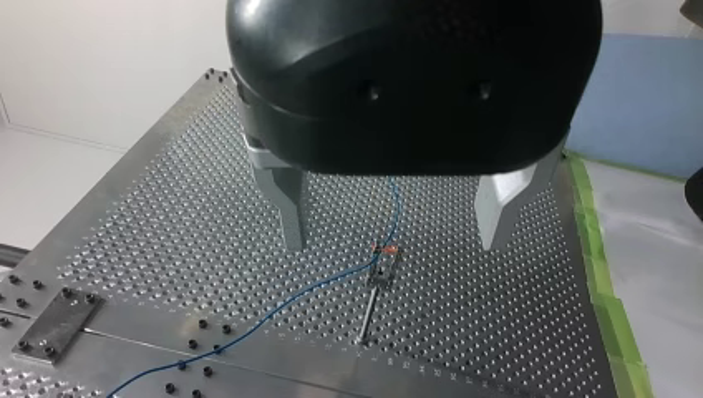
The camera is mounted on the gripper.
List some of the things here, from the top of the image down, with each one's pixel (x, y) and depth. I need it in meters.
blue panel: [642, 105], 1.248 m
metal bracket plate: [50, 335], 0.575 m
green tape: [630, 375], 0.670 m

